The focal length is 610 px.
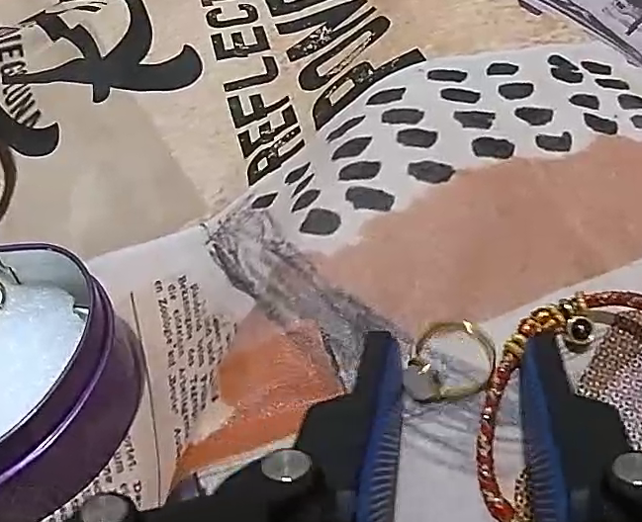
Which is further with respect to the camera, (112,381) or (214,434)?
(112,381)

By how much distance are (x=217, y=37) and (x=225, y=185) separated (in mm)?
78

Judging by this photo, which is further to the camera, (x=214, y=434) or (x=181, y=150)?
(x=181, y=150)

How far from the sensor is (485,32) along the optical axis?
190mm

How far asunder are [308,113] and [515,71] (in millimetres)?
72

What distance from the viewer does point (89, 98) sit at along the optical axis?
0.735ft

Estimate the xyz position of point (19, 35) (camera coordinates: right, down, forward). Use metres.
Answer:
(-0.151, -0.101, 0.253)

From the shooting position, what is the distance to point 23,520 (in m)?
0.14

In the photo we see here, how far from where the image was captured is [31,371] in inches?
5.73

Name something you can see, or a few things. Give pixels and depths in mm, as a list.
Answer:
- purple heart-shaped tin [68, 434]: 138 mm
- printed newspaper-pattern spread [464, 78]: 175 mm
- pale stone [449, 360]: 126 mm

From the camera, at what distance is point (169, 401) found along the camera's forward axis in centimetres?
16.0

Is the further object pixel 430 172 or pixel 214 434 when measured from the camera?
pixel 430 172

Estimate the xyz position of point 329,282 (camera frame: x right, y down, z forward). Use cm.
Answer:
(0.2, 0.5, 13.7)

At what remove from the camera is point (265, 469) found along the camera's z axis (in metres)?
0.09

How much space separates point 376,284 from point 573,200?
5.8cm

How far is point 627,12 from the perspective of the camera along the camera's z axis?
242mm

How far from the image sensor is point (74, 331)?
0.493 feet

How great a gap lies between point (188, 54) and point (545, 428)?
0.21m
